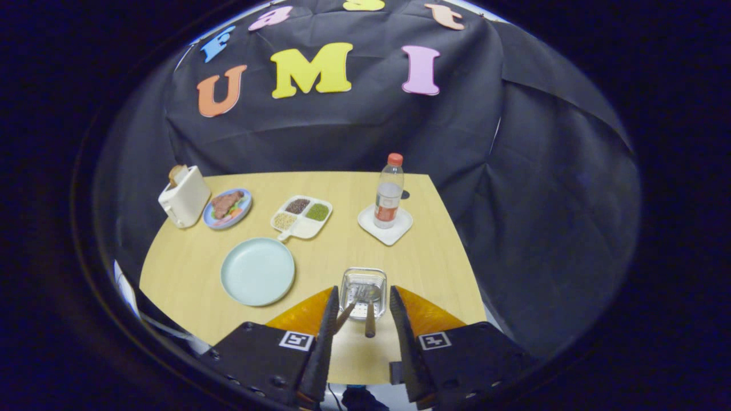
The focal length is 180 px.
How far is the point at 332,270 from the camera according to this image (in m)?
0.40

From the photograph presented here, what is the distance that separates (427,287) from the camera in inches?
14.27

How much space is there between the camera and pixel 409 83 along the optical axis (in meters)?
0.56

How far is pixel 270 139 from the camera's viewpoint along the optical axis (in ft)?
2.24

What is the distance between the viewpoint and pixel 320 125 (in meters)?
0.68

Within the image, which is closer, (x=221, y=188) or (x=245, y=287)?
(x=245, y=287)

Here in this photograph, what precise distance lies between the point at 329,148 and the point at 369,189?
0.991 ft

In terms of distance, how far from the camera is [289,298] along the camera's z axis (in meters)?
0.33

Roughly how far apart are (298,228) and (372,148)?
0.51m

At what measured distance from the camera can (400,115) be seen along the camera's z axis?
2.194 feet

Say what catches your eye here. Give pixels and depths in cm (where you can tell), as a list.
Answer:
- wire cutlery holder (361,280)
- table (342,246): 45.6 cm
- pale plate (257,271): 36.1 cm

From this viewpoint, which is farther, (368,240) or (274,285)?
(368,240)

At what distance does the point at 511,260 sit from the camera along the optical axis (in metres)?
0.68

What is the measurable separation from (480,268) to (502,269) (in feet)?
0.58

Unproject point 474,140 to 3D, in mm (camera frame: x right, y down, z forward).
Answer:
(497, -380, 722)

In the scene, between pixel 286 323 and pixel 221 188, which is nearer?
pixel 286 323

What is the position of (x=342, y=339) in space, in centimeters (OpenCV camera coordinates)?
(-5.3, 28.7, 26.2)

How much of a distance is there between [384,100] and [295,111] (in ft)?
1.21
